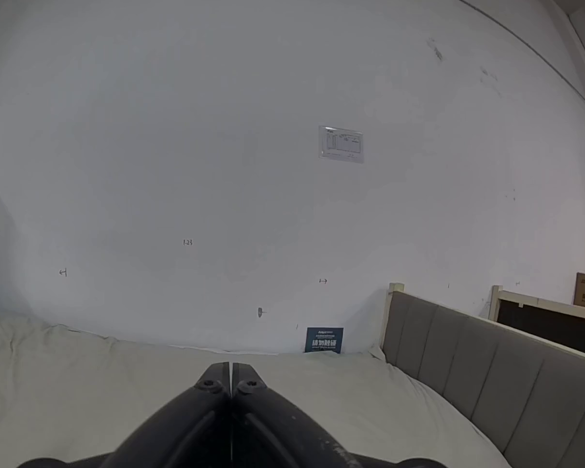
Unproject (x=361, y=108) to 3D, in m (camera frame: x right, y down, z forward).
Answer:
(0.370, -0.629, 1.293)

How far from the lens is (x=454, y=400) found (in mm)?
635

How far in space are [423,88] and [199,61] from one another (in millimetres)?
1253

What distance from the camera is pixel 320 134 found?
124.4 centimetres

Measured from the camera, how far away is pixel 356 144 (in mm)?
1278

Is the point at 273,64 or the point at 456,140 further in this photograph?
the point at 456,140

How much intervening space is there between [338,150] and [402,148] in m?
0.365

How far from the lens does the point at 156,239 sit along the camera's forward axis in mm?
1086

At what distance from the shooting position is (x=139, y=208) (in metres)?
1.075

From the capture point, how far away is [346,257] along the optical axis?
1.245 meters

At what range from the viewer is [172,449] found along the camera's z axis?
1.91 inches

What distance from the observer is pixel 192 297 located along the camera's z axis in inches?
43.51

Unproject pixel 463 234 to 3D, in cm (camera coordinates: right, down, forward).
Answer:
(97.1, -0.8, 138.7)

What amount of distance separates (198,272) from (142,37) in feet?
4.298

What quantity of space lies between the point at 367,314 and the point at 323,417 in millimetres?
674

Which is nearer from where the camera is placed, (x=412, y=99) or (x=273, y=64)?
(x=273, y=64)
